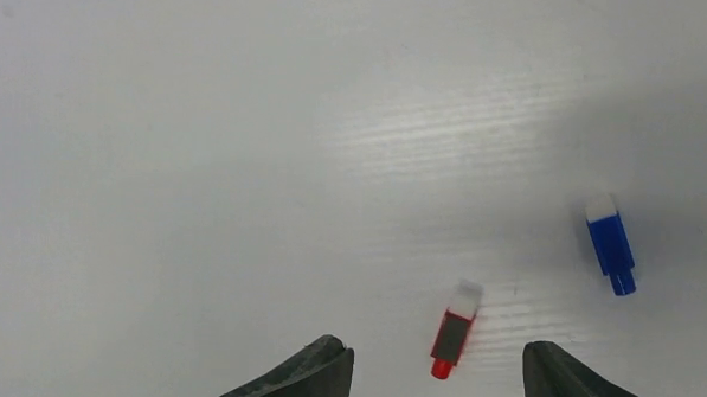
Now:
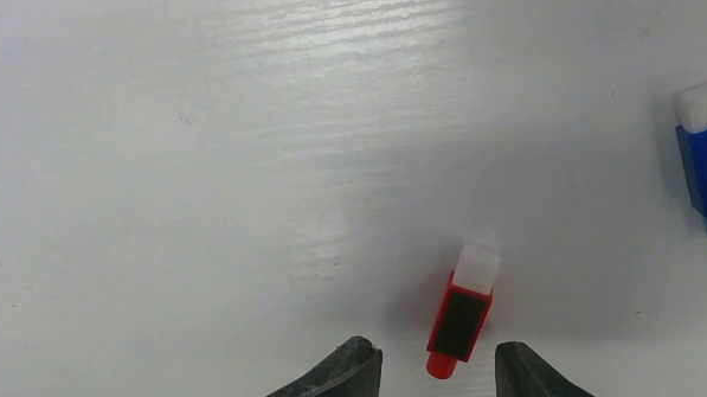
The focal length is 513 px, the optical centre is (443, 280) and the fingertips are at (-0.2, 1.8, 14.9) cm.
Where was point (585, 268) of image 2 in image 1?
[533, 306]
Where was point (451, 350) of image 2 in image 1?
[448, 357]
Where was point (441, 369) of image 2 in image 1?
[441, 371]
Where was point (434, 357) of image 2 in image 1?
[436, 361]
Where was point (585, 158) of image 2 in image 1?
[531, 235]
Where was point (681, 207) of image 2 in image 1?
[594, 270]
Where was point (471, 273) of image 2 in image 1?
[459, 303]
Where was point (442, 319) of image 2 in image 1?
[441, 333]
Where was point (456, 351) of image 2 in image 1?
[451, 358]
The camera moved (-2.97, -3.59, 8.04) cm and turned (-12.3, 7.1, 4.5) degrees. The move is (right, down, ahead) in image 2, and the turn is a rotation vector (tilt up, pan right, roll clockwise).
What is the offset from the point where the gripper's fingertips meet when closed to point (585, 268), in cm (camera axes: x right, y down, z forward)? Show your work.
Same point in image 1: (533, 306)
Lens distortion: small
Corrected for the turn = (533, 306) rotated by (12.3, -7.1, -4.5) degrees = (467, 191)
Parallax in x = 467 - 585 = -118 px
Pixels from centre = 467 - 443 = 24 px
Depth = (focal length * move right - pixels from centre * move ahead) / parallax = (513 * (-2.97) - 24 * 8.04) / (-118) = (-1523.61 - 192.96) / (-118) = -1716.57 / (-118) = 14.5 cm
Right of the camera = (x - centre x) * depth / focal length = (585 - 443) * 14.5 / 513 = 4.0 cm
Down from the camera = (y - centre y) * depth / focal length = (268 - 280) * 14.5 / 513 = -0.3 cm
Offset = (right, down, depth) - fingertips = (4.0, -0.3, 14.5) - (-0.2, 1.8, 14.9) = (4.2, -2.1, -0.4) cm
Between the fingers? maybe
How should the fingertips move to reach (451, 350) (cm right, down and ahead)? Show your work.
Same point in image 1: (448, 357)
Lens distortion: small
Corrected for the turn = (448, 357) rotated by (12.3, -7.1, -4.5) degrees = (386, 248)
Parallax in y = 248 - 350 = -102 px
Pixels from centre = 248 - 280 = -32 px
Depth = (focal length * move down - pixels from centre * move ahead) / parallax = (513 * (-3.59) - (-32) * 8.04) / (-102) = (-1841.67 - (-257.28)) / (-102) = -1584.39 / (-102) = 15.5 cm
Right of the camera = (x - centre x) * depth / focal length = (451 - 443) * 15.5 / 513 = 0.2 cm
Down from the camera = (y - centre y) * depth / focal length = (350 - 280) * 15.5 / 513 = 2.1 cm
Offset = (right, down, depth) - fingertips = (0.2, 2.1, 15.5) - (-0.2, 1.8, 14.9) = (0.4, 0.3, 0.6) cm
Between the fingers? yes
